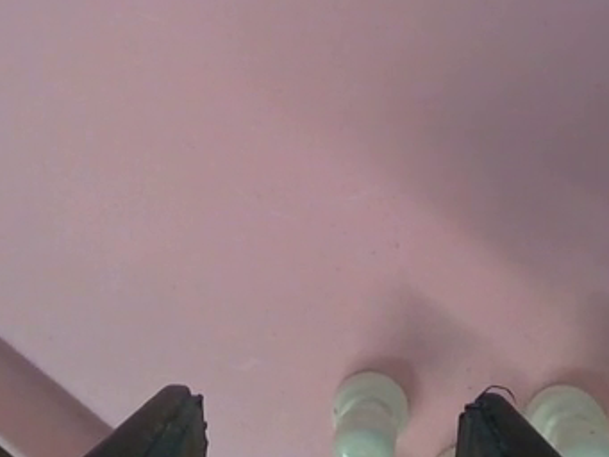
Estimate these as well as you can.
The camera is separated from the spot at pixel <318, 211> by 152mm.
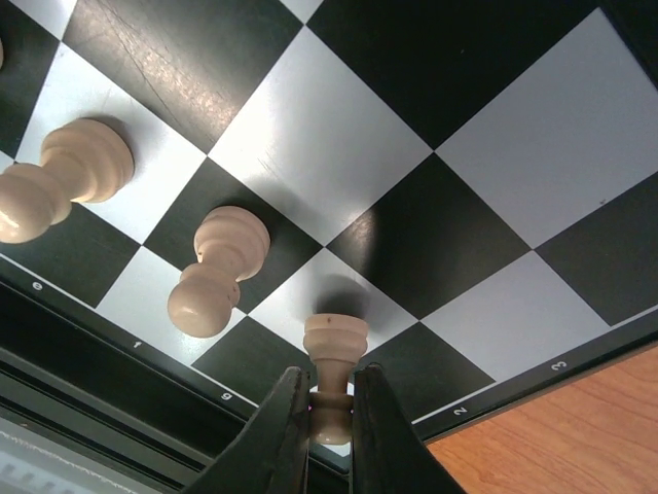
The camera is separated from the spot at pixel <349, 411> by 88mm.
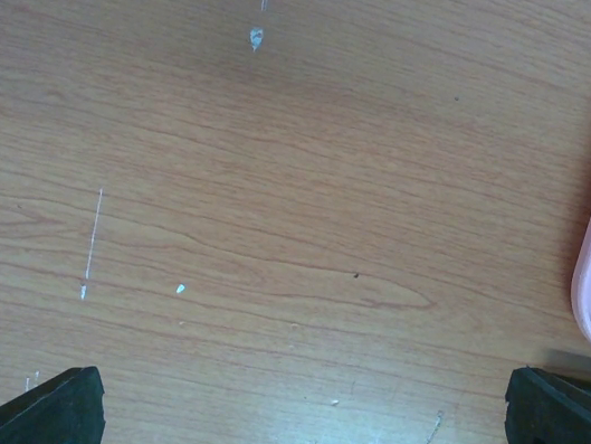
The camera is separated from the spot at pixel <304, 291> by 185mm.
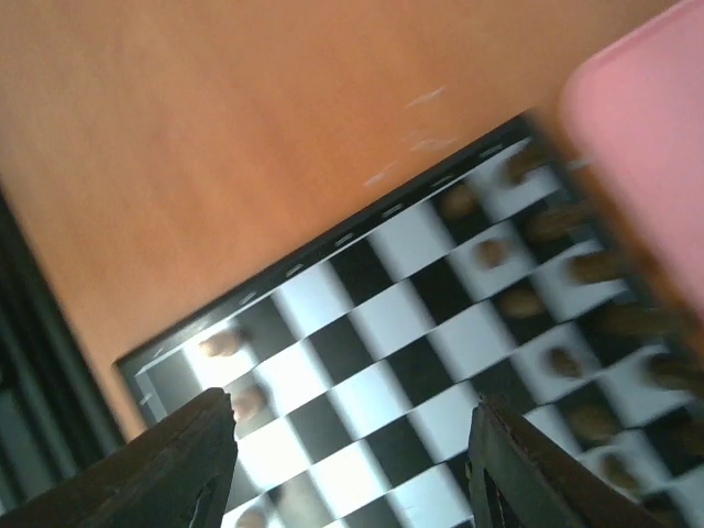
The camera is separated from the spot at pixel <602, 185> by 243mm.
